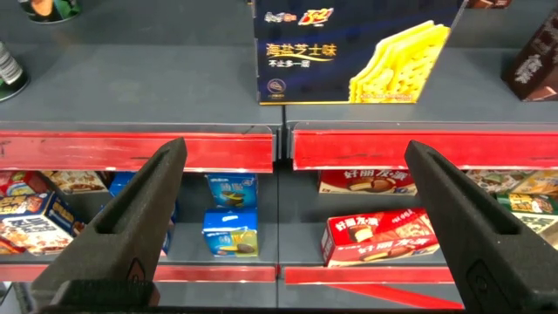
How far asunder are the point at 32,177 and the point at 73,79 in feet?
1.434

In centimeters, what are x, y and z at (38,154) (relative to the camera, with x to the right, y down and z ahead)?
(-23.1, -0.1, 27.3)

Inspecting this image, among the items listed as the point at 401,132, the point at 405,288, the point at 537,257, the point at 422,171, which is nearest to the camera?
the point at 537,257

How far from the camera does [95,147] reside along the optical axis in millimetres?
269

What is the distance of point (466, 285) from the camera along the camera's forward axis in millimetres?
83

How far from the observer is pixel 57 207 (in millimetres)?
532

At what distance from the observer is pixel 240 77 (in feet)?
1.024

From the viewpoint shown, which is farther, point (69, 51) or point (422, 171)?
point (69, 51)

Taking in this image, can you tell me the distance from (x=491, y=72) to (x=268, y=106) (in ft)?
0.827

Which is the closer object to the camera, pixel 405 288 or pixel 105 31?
pixel 105 31

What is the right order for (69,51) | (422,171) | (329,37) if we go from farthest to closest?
(69,51) > (329,37) > (422,171)

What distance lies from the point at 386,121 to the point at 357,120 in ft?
0.089

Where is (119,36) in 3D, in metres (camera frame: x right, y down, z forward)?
(-0.208, -0.157, 0.370)

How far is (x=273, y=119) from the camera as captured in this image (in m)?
0.271

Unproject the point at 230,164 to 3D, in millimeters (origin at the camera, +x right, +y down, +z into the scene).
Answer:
(-45, 8, 276)

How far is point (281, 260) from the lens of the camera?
0.599m

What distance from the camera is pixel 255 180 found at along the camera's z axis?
1.878 feet

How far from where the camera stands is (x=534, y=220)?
481 millimetres

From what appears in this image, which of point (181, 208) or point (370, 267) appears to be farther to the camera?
point (181, 208)

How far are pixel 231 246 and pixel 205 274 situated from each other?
0.111m

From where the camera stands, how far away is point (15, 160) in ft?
0.903

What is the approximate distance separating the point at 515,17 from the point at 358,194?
434 mm

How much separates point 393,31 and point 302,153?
126mm
